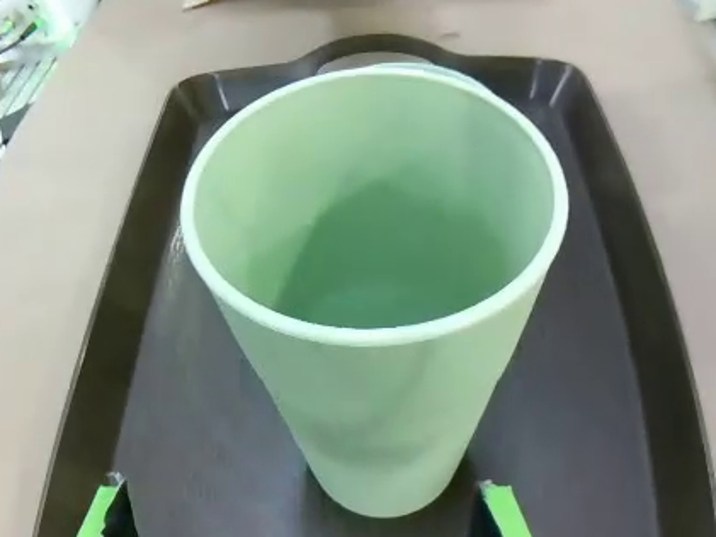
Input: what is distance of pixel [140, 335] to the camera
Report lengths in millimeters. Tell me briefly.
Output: Pixel [140, 335] is at a depth of 308 mm.
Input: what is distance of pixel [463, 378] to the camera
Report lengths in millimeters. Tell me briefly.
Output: Pixel [463, 378] is at a depth of 135 mm.
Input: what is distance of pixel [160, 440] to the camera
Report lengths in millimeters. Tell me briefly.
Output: Pixel [160, 440] is at a depth of 271 mm.
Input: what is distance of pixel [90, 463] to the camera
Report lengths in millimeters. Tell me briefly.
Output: Pixel [90, 463] is at a depth of 255 mm.
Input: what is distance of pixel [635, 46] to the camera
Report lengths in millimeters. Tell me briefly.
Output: Pixel [635, 46] is at a depth of 457 mm.
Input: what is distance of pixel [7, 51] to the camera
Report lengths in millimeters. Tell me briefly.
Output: Pixel [7, 51] is at a depth of 790 mm.
